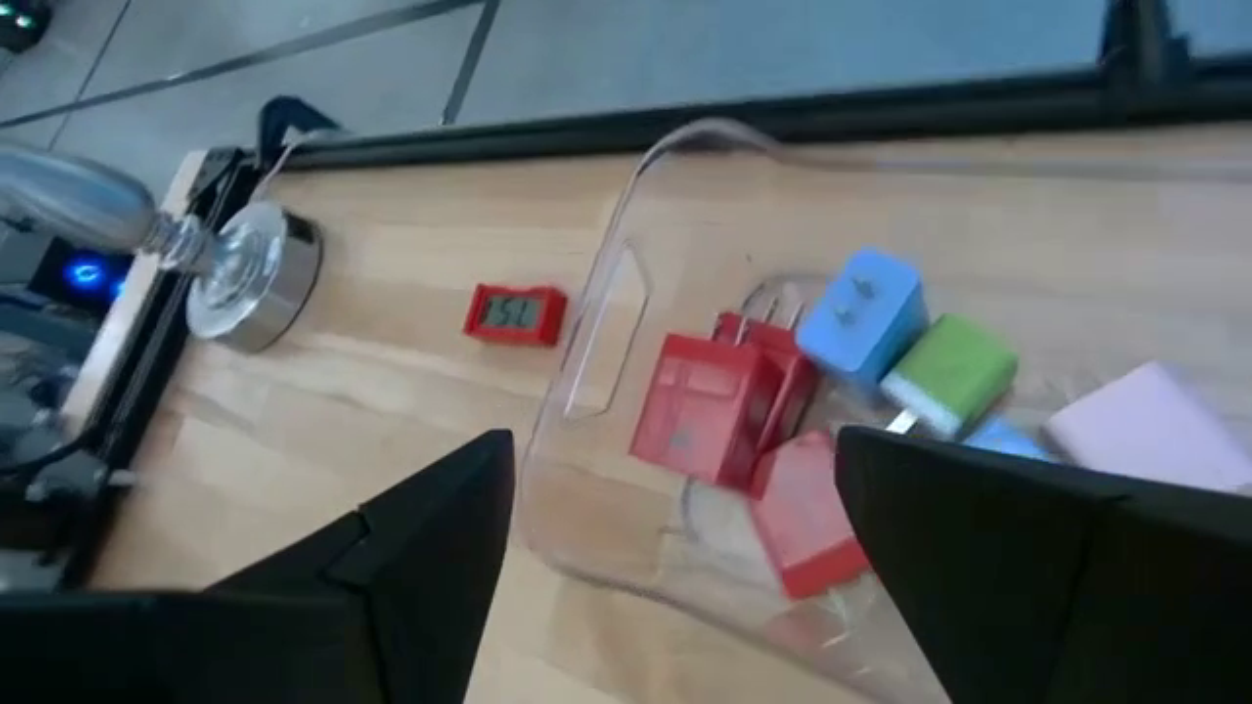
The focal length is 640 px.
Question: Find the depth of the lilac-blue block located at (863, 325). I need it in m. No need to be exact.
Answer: Approximately 0.23 m.

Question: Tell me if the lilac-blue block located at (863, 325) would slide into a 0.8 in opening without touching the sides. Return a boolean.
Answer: false

